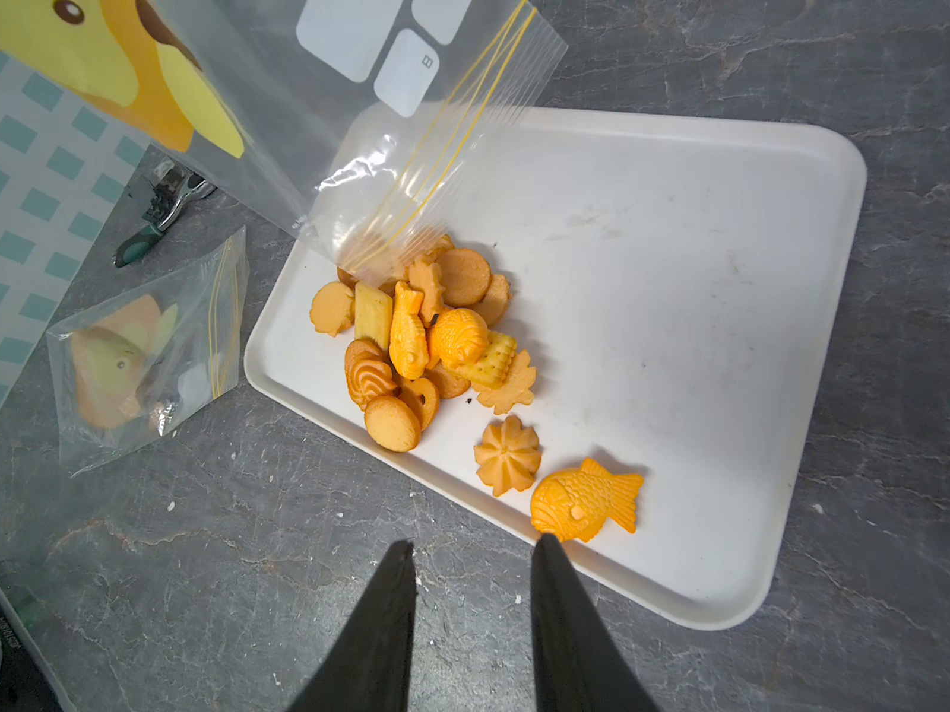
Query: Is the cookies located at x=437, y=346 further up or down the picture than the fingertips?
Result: The cookies located at x=437, y=346 is further up in the picture.
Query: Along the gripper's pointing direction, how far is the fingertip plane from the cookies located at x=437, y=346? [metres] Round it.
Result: The cookies located at x=437, y=346: 0.18 metres.
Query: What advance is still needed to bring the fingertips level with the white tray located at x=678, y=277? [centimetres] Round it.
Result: 18 centimetres in the pointing direction.
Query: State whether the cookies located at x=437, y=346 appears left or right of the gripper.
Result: The answer is left.
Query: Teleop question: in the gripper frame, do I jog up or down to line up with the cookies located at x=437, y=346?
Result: Move down.
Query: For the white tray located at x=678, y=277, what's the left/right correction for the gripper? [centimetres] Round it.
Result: Roughly 13 centimetres right.
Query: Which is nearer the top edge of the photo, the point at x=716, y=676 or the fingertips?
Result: The fingertips are closer to the top edge than the point at x=716, y=676.
